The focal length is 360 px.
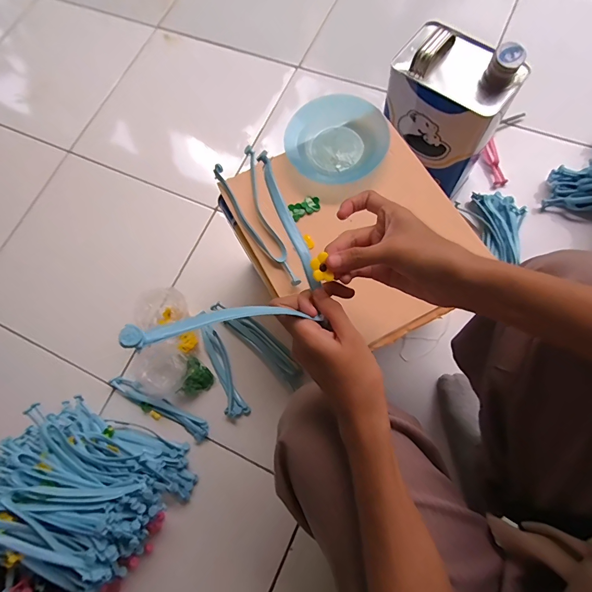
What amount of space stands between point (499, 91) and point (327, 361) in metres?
0.46

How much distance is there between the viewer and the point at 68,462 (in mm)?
526

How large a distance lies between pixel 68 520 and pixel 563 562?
55.4 cm

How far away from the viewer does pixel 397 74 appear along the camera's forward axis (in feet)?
1.71

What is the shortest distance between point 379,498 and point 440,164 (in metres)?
0.51

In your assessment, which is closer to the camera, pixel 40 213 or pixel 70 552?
pixel 70 552

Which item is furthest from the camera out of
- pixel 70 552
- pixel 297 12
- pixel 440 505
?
pixel 297 12

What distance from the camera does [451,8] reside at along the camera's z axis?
0.89m

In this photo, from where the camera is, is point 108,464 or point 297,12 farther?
point 297,12

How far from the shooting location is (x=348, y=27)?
3.283ft

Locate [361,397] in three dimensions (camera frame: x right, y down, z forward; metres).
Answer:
(0.050, 0.078, 0.277)

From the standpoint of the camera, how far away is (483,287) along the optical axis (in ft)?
0.90

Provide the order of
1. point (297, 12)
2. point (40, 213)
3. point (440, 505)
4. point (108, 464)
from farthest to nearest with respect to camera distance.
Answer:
point (297, 12) > point (40, 213) > point (108, 464) > point (440, 505)

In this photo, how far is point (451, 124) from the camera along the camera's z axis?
0.52m

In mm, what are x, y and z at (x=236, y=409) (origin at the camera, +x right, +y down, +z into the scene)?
(-103, 195, 628)

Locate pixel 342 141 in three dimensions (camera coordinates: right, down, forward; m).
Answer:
(0.061, -0.203, 0.479)

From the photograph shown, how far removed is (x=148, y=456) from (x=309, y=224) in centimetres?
44.6

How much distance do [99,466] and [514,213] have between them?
0.80m

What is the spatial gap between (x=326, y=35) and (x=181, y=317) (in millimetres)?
906

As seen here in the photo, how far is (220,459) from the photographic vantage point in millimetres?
614

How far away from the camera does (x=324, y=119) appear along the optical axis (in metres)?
0.48

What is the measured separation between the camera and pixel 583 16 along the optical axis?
0.80 m

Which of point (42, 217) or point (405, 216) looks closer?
point (405, 216)
